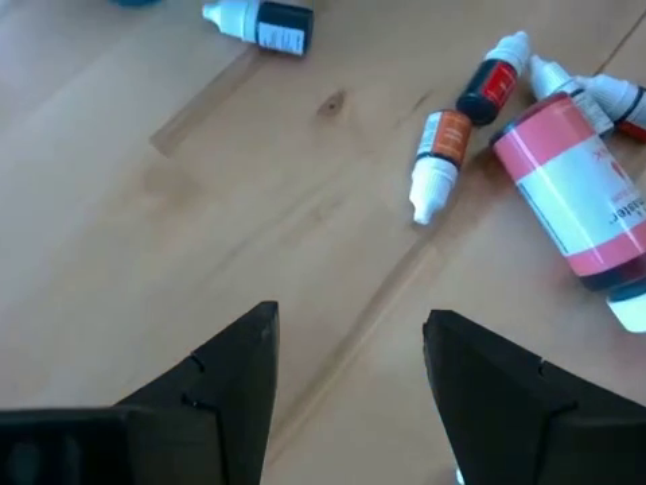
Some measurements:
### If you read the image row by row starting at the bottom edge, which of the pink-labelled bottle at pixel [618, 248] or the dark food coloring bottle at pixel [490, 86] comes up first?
The pink-labelled bottle

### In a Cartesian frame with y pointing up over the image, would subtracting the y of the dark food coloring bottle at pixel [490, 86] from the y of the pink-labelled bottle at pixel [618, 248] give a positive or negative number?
Negative

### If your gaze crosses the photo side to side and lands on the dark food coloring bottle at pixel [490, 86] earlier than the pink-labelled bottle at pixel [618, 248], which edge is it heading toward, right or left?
Right

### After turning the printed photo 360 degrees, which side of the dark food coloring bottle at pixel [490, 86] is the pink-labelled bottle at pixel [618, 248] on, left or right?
Right

